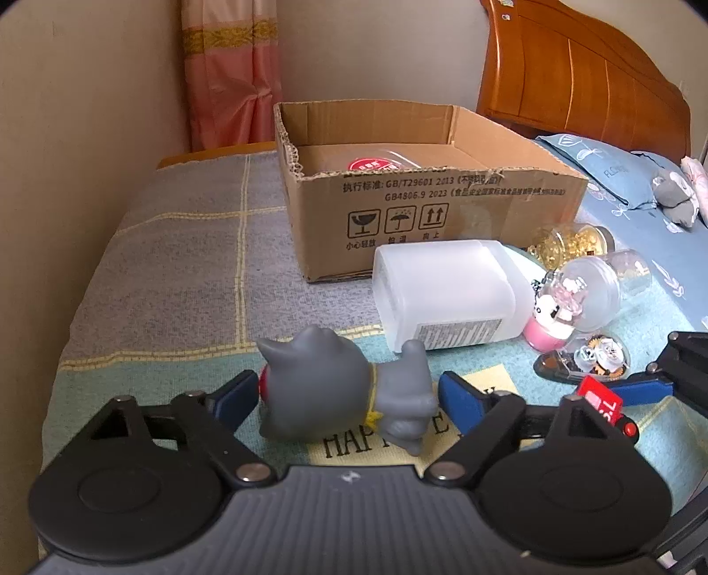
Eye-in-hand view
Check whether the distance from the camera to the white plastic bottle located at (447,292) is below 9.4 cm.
no
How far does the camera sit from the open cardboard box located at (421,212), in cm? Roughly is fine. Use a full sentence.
Seen from the camera, the open cardboard box located at (421,212) lies at a depth of 20 cm.
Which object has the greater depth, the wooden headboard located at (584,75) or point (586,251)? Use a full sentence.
For the wooden headboard located at (584,75) versus point (586,251), the deeper object is the wooden headboard located at (584,75).
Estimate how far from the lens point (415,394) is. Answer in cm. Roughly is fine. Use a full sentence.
The picture puts point (415,394) at a depth of 12 cm.
